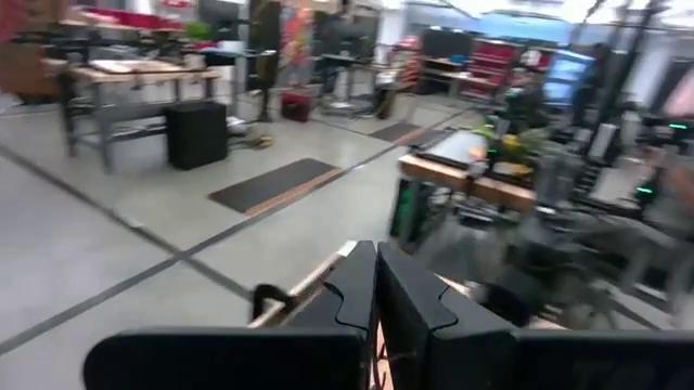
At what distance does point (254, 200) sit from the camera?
2904 mm

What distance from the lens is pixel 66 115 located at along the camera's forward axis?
3245 mm

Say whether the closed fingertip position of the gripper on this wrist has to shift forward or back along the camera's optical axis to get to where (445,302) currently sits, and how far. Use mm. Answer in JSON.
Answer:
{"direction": "back", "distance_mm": 42}

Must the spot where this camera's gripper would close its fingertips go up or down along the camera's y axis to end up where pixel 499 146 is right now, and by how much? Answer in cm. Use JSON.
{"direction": "up", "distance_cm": 25.5}

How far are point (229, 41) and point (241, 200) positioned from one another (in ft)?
6.77

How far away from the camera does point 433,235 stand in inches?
99.59

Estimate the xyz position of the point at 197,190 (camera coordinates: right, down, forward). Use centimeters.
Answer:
(-128.5, -6.6, 297.3)

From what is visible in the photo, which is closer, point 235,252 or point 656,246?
point 656,246

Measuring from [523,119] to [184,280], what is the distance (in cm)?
198.1

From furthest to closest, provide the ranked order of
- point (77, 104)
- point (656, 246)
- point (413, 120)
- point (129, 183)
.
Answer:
point (413, 120)
point (77, 104)
point (129, 183)
point (656, 246)

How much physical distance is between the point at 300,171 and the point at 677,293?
9.450 feet

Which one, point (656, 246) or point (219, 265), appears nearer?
point (656, 246)

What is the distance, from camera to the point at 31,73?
402.7 centimetres

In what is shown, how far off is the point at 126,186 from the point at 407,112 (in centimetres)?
443.9

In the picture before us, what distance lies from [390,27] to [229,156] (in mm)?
3359

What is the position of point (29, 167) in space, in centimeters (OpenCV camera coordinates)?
(-274.2, -26.2, 298.3)

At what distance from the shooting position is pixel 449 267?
2.21m

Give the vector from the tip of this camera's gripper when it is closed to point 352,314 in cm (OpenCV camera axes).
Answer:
(-0.9, 0.2, -4.7)

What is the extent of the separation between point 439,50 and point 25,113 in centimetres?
560.7

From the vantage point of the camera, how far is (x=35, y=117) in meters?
4.13

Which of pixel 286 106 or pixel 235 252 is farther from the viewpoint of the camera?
pixel 286 106

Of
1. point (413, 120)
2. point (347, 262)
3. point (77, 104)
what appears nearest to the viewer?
point (347, 262)

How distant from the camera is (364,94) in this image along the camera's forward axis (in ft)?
18.77

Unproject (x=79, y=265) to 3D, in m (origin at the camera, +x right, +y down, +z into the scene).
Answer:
(-1.535, 0.388, 1.978)

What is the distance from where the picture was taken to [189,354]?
1.36 inches

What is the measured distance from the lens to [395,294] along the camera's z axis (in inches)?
3.14

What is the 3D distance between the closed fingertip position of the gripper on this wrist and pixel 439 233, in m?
2.54
